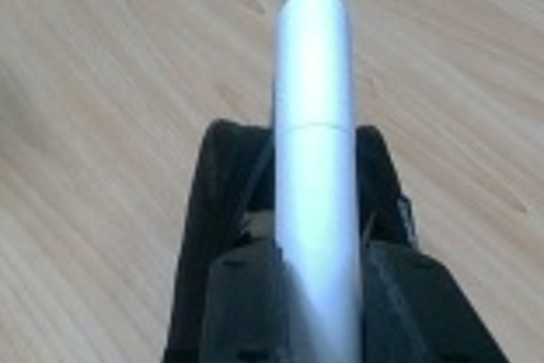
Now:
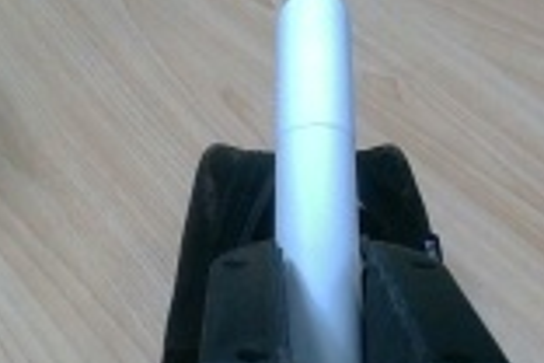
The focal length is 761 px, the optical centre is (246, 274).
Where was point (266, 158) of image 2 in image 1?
[264, 139]
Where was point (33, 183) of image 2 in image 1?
[44, 157]
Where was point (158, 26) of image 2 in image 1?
[158, 24]
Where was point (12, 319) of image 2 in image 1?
[27, 274]
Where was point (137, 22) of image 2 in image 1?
[139, 20]
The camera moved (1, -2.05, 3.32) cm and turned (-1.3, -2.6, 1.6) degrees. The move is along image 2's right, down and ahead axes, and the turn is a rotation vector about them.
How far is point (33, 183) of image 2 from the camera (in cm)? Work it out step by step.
Same point in image 1: (44, 157)
Lens distortion: small
Corrected for the turn = (44, 157) rotated by (1.3, 2.6, -1.6) degrees = (76, 146)
Shift in x = 76 - 33 = 43 px
Pixels from centre = 76 - 246 = -170 px
Depth = (focal length * move right - pixels from centre * move ahead) / shift = (761 * 1 - (-170) * 3.32) / 43 = (761 - (-564.4)) / 43 = 1325.4 / 43 = 30.8 cm
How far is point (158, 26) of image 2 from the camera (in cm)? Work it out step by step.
Same point in image 1: (158, 24)
Lens distortion: small
Corrected for the turn = (158, 24) rotated by (1.3, 2.6, -1.6) degrees = (185, 8)
Shift in x = 185 - 158 = 27 px
Pixels from centre = 185 - 246 = -61 px
Depth = (focal length * move right - pixels from centre * move ahead) / shift = (761 * 1 - (-61) * 3.32) / 27 = (761 - (-202.52)) / 27 = 963.52 / 27 = 35.7 cm
